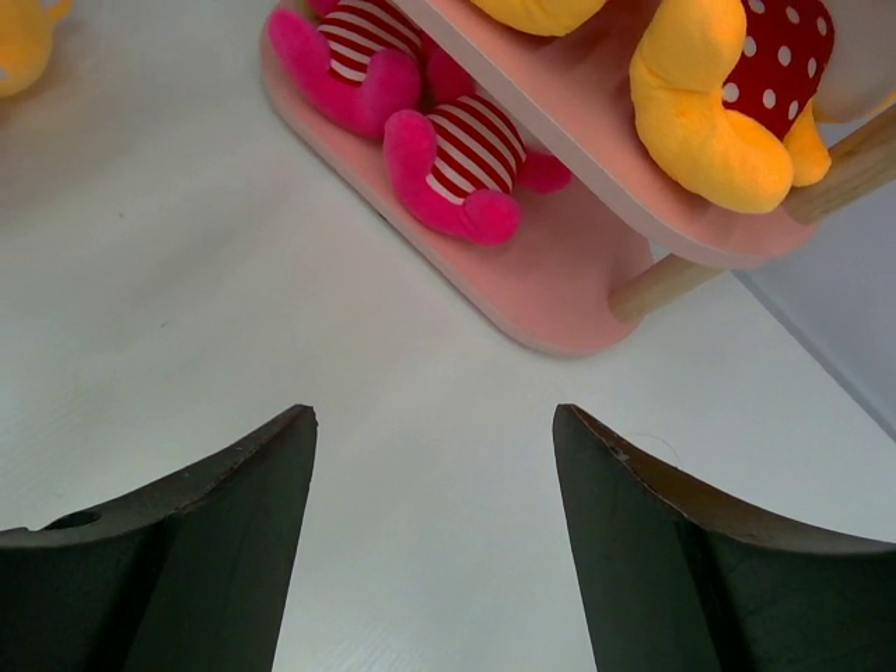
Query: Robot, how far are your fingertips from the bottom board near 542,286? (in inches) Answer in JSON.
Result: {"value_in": 11.8}
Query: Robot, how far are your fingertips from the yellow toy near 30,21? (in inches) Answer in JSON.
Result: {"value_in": 15.3}
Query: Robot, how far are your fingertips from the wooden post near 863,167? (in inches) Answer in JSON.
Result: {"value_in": 10.0}
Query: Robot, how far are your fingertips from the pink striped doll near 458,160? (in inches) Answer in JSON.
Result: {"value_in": 10.7}
